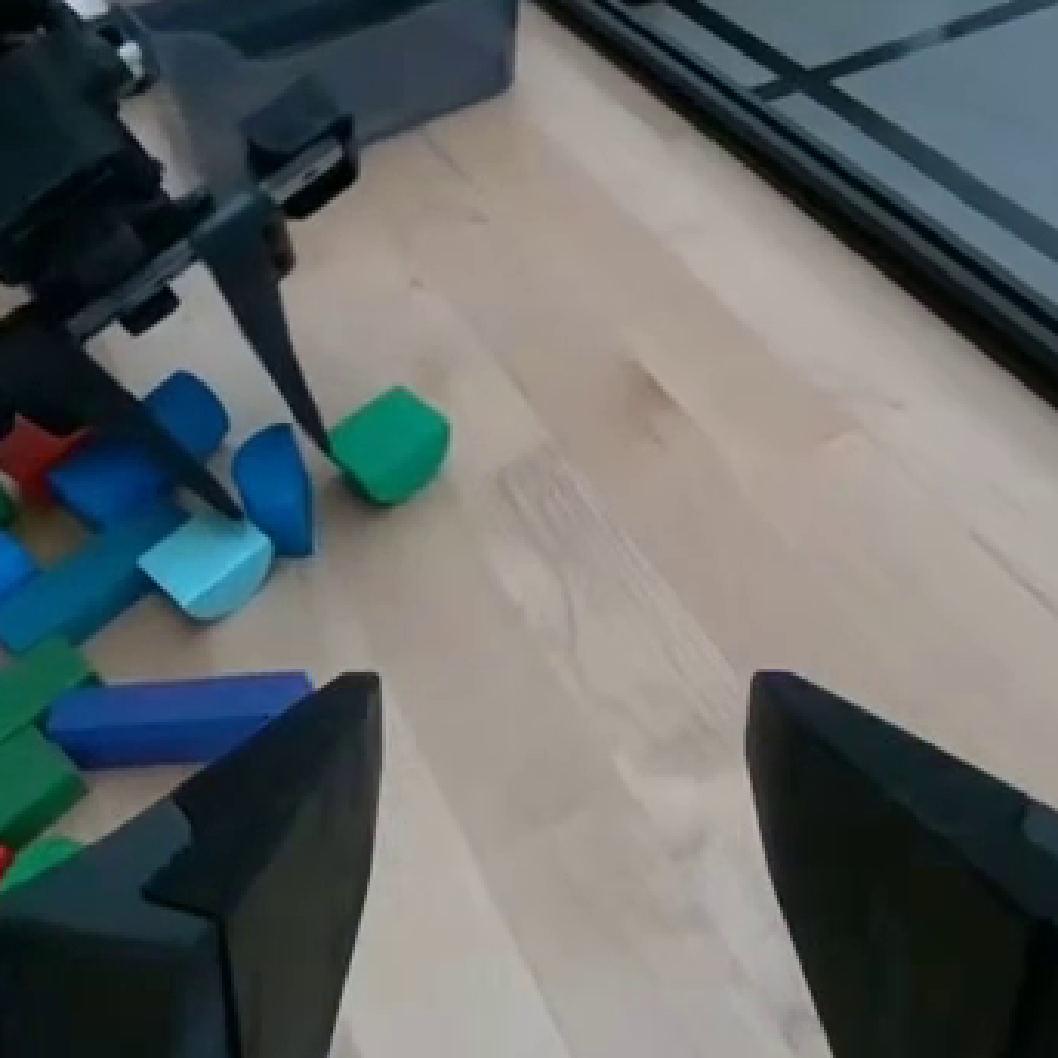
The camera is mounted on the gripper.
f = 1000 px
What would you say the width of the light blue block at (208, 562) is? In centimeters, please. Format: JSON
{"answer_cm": 3.4}

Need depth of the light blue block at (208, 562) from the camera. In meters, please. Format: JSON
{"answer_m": 0.324}

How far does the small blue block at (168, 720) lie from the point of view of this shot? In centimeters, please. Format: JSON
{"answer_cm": 28.3}

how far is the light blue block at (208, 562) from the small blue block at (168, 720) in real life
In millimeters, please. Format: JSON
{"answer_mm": 60}

